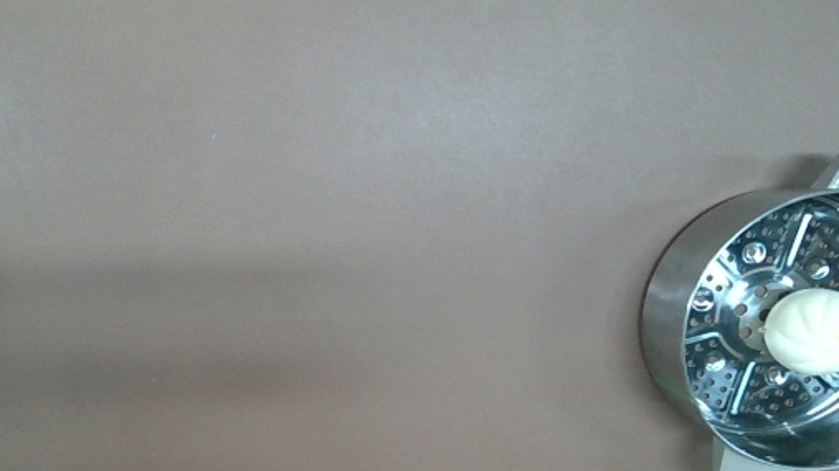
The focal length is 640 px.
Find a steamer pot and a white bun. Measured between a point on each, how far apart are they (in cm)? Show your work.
Steamer pot: pixel (677, 321), depth ≈ 53.2 cm
White bun: pixel (815, 326), depth ≈ 52.6 cm
Offset in the image plane ≈ 11.2 cm
Depth offset = 53.2 - 52.6 = 0.6 cm
Total distance = sqrt(offset in the image plane^2 + depth offset^2) = sqrt(11.2^2 + 0.6^2) = 11.2 cm
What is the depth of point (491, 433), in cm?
62.5
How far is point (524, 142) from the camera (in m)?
0.569
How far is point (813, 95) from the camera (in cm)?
55.2
